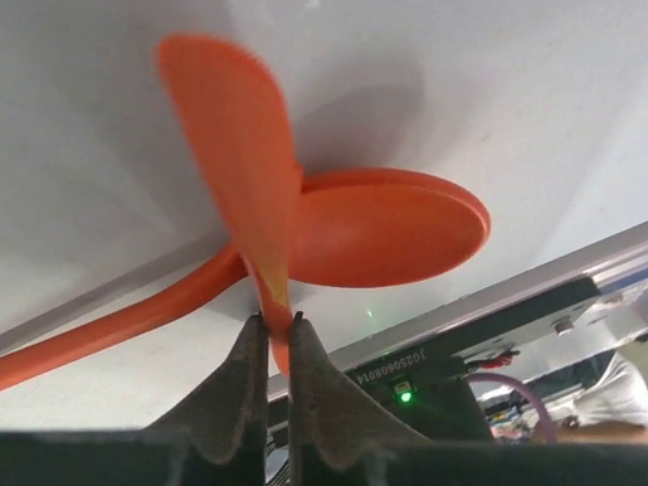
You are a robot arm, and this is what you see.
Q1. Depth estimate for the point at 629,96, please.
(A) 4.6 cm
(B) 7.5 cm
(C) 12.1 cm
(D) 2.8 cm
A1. C

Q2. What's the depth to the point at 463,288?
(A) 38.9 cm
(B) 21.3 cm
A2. B

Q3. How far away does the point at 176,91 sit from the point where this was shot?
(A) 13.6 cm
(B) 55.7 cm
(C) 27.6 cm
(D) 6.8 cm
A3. D

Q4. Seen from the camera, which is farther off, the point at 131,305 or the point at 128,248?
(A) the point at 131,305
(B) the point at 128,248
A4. A

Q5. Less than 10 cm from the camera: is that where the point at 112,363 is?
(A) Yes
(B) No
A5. B

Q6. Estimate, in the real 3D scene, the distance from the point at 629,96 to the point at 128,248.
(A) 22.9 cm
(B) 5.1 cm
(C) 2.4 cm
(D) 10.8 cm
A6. D

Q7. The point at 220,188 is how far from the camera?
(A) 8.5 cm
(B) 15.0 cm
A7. A

